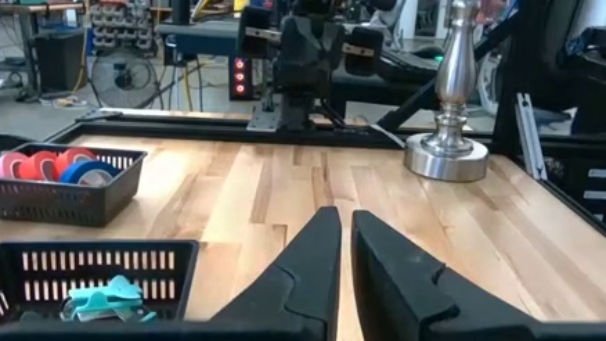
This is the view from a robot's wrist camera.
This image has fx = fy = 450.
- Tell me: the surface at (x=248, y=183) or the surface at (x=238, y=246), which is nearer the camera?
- The surface at (x=238, y=246)
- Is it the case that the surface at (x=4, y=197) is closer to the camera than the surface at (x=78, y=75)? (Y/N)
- Y
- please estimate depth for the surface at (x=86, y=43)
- 128.5 inches
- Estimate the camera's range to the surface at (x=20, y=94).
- 123.7 inches
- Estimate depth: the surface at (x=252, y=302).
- 2.5 inches
